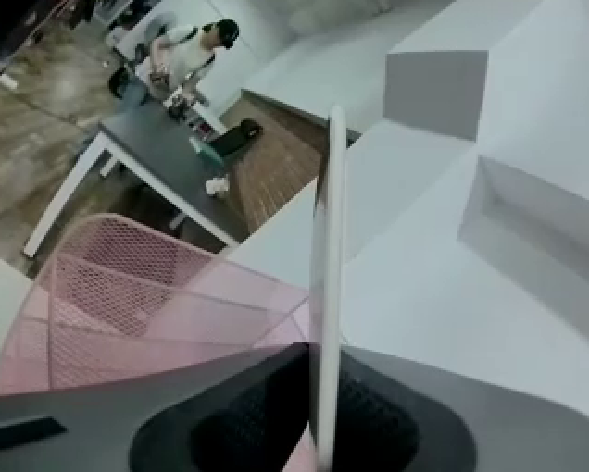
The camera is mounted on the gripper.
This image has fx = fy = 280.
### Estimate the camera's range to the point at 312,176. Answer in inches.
About 52.9 in

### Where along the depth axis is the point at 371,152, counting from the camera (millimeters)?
About 776 mm

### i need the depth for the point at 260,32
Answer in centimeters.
About 487.4 cm

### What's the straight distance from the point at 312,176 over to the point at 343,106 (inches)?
About 15.4 in

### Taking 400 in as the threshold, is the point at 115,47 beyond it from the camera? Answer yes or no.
No

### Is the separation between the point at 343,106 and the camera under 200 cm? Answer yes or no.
Yes

